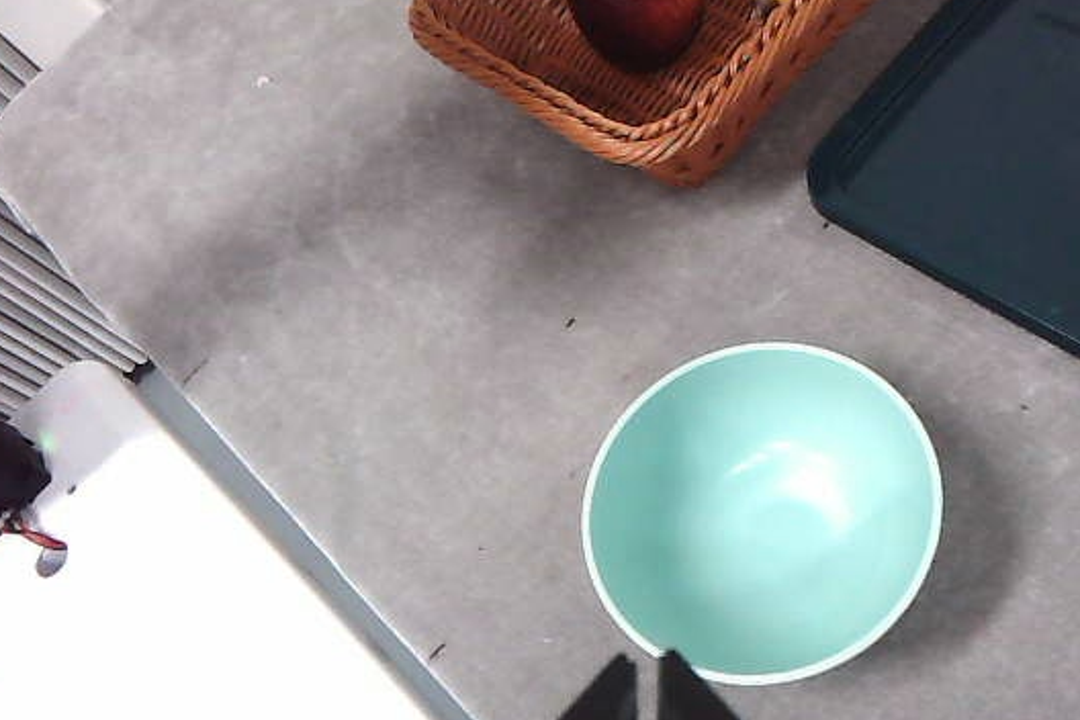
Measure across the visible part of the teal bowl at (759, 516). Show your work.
Real size ~ 12.0 cm
Edge pixels: (605, 442), (921, 581)
Size in the image = sqrt((921 - 605)**2 + (581 - 442)**2) = 345 px
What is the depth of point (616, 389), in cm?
40.6
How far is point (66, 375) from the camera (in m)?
0.52
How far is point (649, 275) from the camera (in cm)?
42.4
